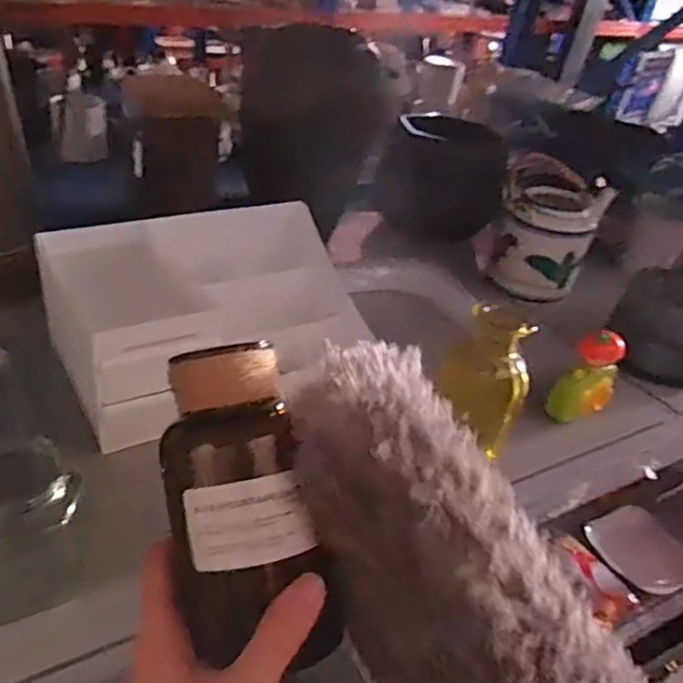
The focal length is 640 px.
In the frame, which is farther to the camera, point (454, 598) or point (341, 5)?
point (341, 5)

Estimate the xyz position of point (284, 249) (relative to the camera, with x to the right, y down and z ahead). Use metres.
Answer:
(-0.061, -0.095, 0.671)

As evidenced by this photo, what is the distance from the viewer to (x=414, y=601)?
0.298 metres

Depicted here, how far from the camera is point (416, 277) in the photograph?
80.3 cm

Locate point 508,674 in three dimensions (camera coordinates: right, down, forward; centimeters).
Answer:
(7.8, 15.7, 30.3)

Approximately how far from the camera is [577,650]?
32.5cm

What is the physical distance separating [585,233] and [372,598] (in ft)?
2.096

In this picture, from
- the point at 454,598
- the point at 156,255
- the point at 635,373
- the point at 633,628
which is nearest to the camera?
the point at 454,598

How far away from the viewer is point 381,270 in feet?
2.642

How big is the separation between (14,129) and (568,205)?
62.9cm

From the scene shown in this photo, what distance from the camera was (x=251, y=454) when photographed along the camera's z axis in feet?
1.038

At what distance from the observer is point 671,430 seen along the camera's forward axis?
2.576 feet

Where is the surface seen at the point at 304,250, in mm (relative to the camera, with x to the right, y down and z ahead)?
(-41, -94, 677)

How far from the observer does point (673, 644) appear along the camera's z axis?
64.22 inches

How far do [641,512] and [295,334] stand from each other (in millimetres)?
935

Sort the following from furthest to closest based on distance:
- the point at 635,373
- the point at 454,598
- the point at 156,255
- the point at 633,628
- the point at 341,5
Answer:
1. the point at 341,5
2. the point at 633,628
3. the point at 635,373
4. the point at 156,255
5. the point at 454,598

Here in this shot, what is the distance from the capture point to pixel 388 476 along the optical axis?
29.2cm

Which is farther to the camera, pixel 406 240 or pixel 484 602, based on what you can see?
pixel 406 240

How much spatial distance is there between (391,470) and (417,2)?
267.3cm

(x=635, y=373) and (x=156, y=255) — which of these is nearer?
(x=156, y=255)

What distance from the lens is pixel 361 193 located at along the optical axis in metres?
1.037

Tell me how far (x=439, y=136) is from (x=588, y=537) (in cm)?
80.8

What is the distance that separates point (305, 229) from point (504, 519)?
16.91 inches
